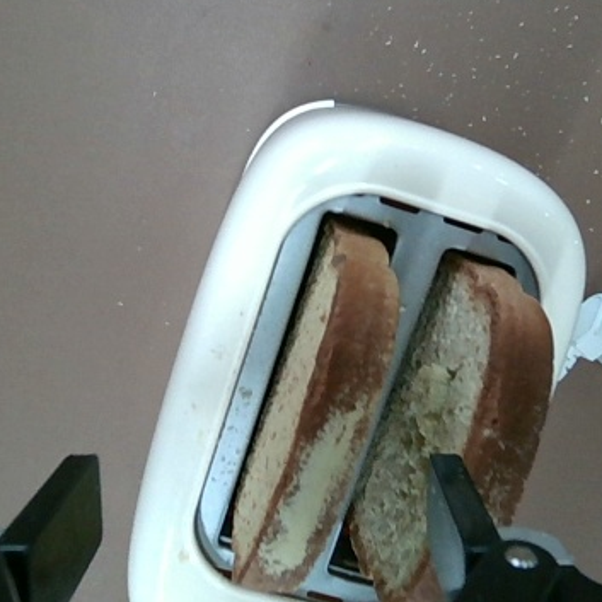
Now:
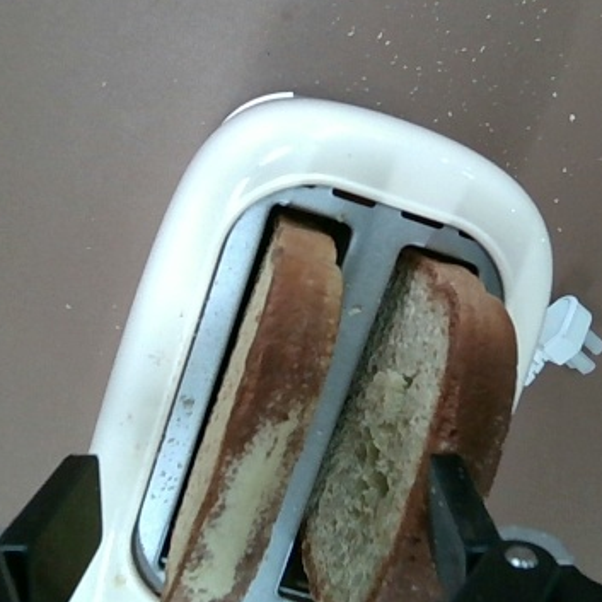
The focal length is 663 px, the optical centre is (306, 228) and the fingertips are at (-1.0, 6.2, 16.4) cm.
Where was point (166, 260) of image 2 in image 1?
[225, 262]
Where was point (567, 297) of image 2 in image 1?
[598, 295]
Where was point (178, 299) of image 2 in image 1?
[238, 298]
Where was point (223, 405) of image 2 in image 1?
[289, 396]
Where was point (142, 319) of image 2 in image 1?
[204, 317]
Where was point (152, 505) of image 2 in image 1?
[213, 487]
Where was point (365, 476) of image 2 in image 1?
[411, 461]
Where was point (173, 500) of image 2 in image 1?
[231, 483]
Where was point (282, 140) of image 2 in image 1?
[333, 152]
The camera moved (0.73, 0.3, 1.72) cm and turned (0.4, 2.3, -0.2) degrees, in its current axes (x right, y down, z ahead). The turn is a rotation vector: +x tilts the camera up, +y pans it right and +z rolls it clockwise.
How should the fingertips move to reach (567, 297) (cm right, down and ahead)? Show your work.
In image 1: (598, 295)
Lens distortion: small
Corrected for the turn = (598, 295) rotated by (-0.4, -2.3, 0.2) degrees = (567, 299)
Shift in y = 299 − 297 = 2 px, too small to triangulate
Estimated depth ≈ 36.6 cm
Right of the camera = (x − centre x) × depth ÷ focal length = (567 − 306) × 36.6 ÷ 663 = 14.4 cm
Down from the camera = (y − centre y) × depth ÷ focal length = (297 − 228) × 36.6 ÷ 663 = 3.8 cm
Offset = (right, down, depth) − fingertips = (14.4, 3.8, 36.6) − (-1.0, 6.2, 16.4) = (15.4, -2.4, 20.2) cm
Between the fingers? no
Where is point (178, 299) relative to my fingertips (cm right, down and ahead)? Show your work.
In image 1: (238, 298)
Lens distortion: small
Corrected for the turn = (238, 298) rotated by (-0.4, -2.3, 0.2) degrees = (211, 303)
Shift in x = 211 − 178 = 33 px
Pixels from centre = 211 − 306 = -95 px
Depth = (focal length × move right − pixels from centre × move ahead) ÷ shift = (663 × 0.73 − (-95) × 1.72) ÷ 33 = (483.99 − (-163.4)) ÷ 33 = 647.39 ÷ 33 = 19.6 cm
Right of the camera = (x − centre x) × depth ÷ focal length = (178 − 306) × 19.6 ÷ 663 = -3.8 cm
Down from the camera = (y − centre y) × depth ÷ focal length = (299 − 228) × 19.6 ÷ 663 = 2.1 cm
Offset = (right, down, depth) − fingertips = (-3.8, 2.1, 19.6) − (-1.0, 6.2, 16.4) = (-2.8, -4.1, 3.2) cm
Between the fingers? no
